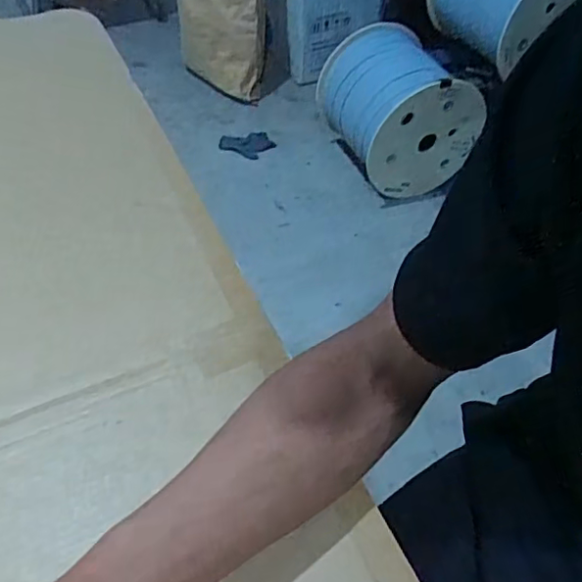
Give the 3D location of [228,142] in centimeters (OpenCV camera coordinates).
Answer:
(-18.6, -44.4, 185.2)

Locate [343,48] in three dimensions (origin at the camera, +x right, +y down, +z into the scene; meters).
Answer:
(0.142, -0.655, 1.674)

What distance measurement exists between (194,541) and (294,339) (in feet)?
3.520

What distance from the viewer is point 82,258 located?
558mm

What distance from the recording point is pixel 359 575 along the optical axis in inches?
15.25

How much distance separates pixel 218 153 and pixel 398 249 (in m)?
0.602

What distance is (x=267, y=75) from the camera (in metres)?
2.057

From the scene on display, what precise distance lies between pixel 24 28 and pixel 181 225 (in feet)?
1.636

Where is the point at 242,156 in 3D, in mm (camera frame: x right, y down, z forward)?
(-142, -393, 1809)

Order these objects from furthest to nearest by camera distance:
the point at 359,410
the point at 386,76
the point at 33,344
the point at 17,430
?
the point at 386,76 → the point at 33,344 → the point at 17,430 → the point at 359,410

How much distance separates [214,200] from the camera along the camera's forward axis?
1663mm

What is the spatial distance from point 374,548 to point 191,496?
0.417 ft

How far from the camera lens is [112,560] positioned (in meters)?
0.322

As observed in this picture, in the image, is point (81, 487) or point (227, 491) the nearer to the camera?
point (227, 491)

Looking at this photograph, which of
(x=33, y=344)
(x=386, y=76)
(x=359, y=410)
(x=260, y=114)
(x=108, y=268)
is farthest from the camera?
(x=260, y=114)

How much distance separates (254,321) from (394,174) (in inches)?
47.47

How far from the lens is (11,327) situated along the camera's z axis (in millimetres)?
511

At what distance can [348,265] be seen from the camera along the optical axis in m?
1.533

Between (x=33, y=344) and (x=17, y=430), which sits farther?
(x=33, y=344)

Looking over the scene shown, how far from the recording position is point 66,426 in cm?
45.9

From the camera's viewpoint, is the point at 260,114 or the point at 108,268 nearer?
the point at 108,268

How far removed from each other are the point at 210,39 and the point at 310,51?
1.115ft

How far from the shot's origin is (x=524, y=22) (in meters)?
1.432
